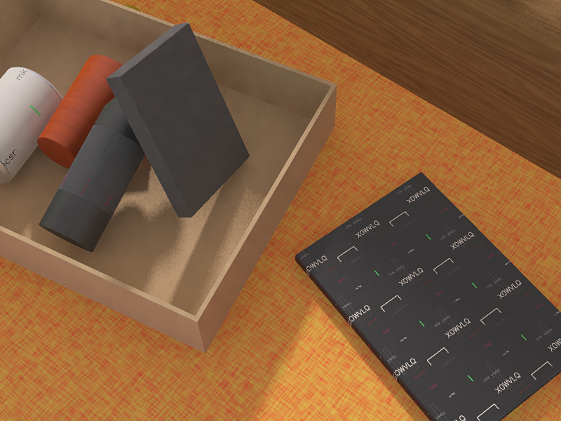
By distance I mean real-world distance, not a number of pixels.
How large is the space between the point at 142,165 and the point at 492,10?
0.50 meters

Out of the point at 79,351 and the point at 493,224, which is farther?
the point at 493,224

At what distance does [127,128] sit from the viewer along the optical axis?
0.86 m

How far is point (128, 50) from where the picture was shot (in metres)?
1.02

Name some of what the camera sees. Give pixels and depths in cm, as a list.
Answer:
- bottle [95, 180]: 84.3 cm
- cup [78, 111]: 89.8 cm

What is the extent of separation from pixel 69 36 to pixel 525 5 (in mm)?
561

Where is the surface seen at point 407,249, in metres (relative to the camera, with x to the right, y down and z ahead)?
(0.129, 0.039, 0.867)

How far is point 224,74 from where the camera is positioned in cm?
97.1

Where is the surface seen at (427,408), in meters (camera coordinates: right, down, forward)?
(0.134, 0.181, 0.783)

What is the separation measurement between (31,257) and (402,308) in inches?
14.41

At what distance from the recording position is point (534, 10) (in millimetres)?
1056

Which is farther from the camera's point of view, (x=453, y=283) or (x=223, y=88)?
(x=223, y=88)

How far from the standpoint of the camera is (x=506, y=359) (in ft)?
2.64

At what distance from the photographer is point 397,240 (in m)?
0.87

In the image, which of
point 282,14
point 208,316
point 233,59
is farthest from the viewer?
point 282,14

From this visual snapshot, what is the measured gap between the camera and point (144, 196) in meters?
0.92

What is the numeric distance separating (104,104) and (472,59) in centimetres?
54.4

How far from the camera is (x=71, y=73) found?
39.64 inches
